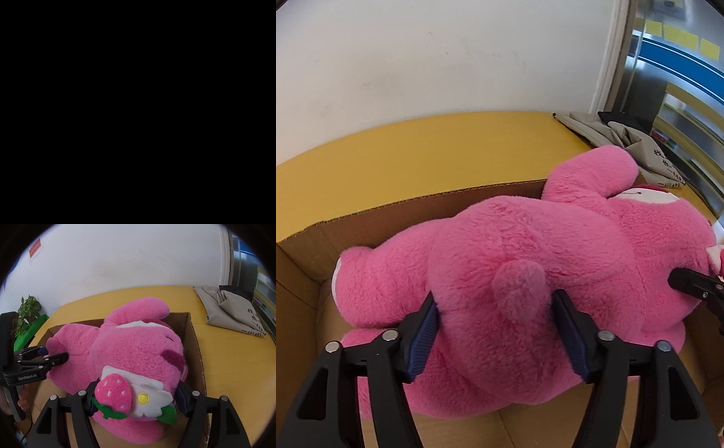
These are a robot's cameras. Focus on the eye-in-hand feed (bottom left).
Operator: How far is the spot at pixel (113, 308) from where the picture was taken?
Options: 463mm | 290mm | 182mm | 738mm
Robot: 463mm
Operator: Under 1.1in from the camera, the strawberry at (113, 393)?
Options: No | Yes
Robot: No
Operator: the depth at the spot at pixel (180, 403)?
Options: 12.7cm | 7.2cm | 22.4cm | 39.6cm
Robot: 7.2cm
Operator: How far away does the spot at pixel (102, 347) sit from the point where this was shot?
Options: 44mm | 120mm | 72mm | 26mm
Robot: 120mm
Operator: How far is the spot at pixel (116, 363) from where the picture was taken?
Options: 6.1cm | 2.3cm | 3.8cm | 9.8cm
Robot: 9.8cm
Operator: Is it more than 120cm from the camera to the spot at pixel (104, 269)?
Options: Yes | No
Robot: No
